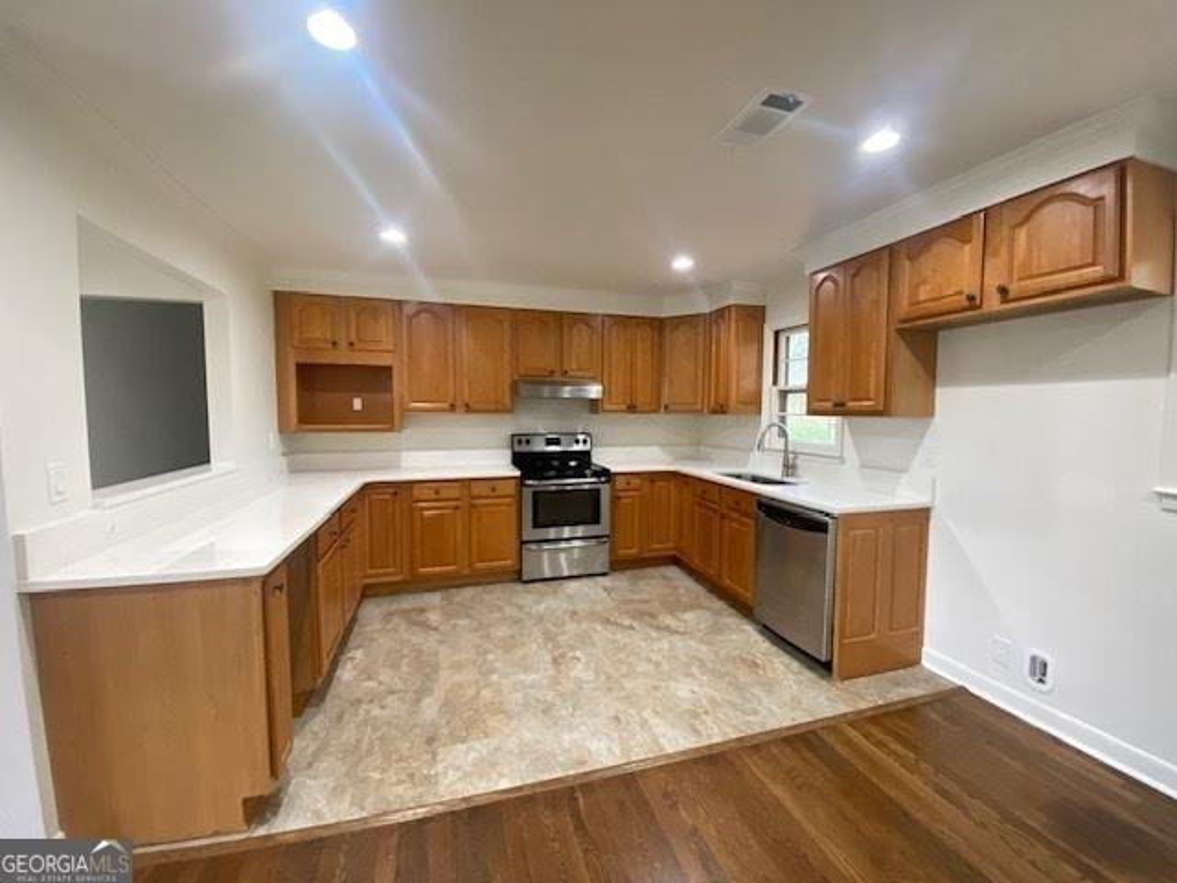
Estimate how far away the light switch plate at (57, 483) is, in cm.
163.9
